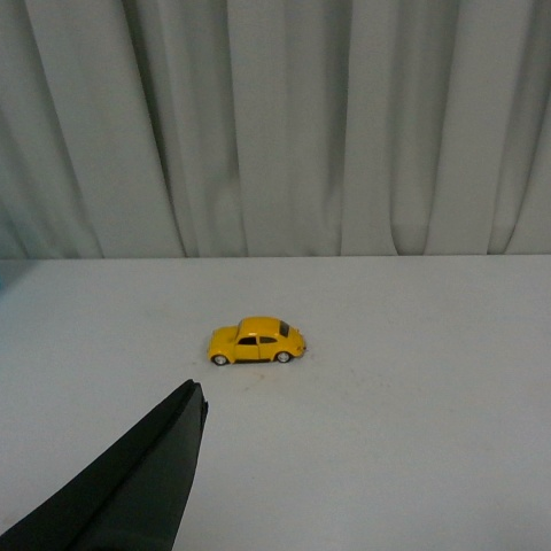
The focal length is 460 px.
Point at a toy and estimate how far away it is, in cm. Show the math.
Location: (260, 339)
Opposite edges: (211, 342), (303, 337)
Span in the image = sqrt((303 - 211)**2 + (342 - 337)**2) = 92 px
Physical span ~ 9.4 cm
Distance from the camera = focal length * physical span / span in the image = 460 * 9.4 / 92 = 47.0 cm
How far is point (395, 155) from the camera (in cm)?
58.2
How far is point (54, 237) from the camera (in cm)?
64.1
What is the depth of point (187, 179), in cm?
59.1
